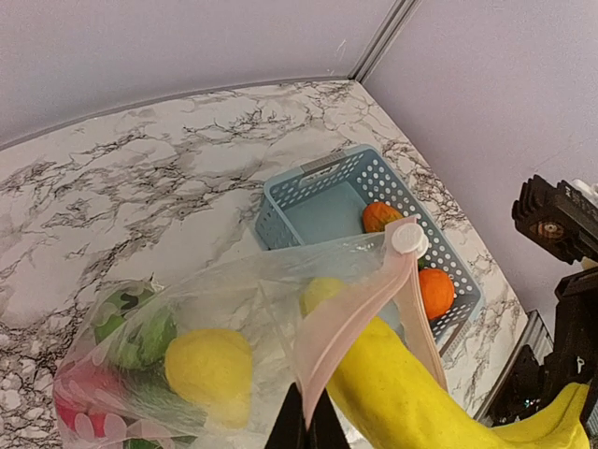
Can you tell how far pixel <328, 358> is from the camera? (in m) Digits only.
0.09
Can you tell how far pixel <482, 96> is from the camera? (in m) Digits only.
0.54
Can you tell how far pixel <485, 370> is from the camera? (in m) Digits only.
0.45
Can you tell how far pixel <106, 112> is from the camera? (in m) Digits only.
0.41
